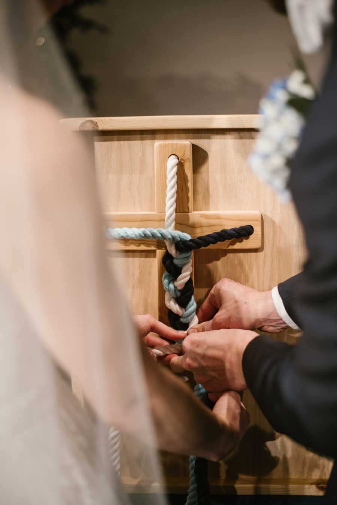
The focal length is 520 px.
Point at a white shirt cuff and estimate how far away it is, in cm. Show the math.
Position in the image: (282, 309)
Edges: (272, 289), (294, 329)
Apparent span = sqrt((294 - 272)**2 + (329 - 289)**2) = 46 px
Physical span ~ 7.6 cm
Distance from the camera = focal length * physical span / apparent span = 520 * 7.6 / 46 = 85.9 cm
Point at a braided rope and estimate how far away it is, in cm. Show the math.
Position in the image: (115, 449)
Edges: (112, 426), (118, 476)
Apparent span = sqrt((118 - 112)**2 + (476 - 426)**2) = 50 px
Physical span ~ 7.6 cm
Distance from the camera = focal length * physical span / apparent span = 520 * 7.6 / 50 = 79.0 cm
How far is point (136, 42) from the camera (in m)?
0.922
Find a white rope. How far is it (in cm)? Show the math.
Position in the image: (171, 244)
Edges: (169, 156), (189, 326)
Apparent span = sqrt((189 - 169)**2 + (326 - 156)**2) = 171 px
Physical span ~ 28.2 cm
Distance from the camera = focal length * physical span / apparent span = 520 * 28.2 / 171 = 85.8 cm
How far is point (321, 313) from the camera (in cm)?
54.1
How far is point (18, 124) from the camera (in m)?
0.549
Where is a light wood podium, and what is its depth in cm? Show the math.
Position in the image: (210, 266)
Edges: (162, 118), (274, 494)
Apparent span = sqrt((274 - 162)**2 + (494 - 118)**2) = 392 px
Physical span ~ 68.1 cm
Distance from the camera = focal length * physical span / apparent span = 520 * 68.1 / 392 = 90.3 cm
